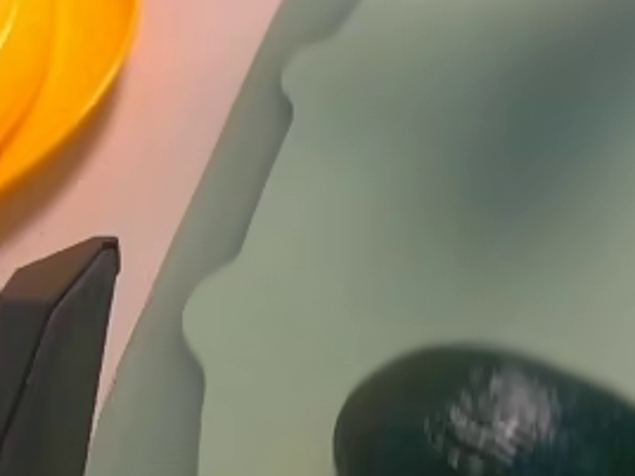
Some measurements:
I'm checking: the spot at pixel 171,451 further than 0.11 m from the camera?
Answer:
yes
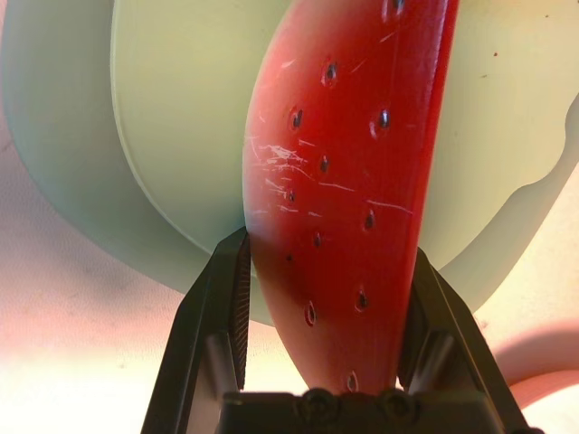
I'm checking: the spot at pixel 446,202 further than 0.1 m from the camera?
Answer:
yes
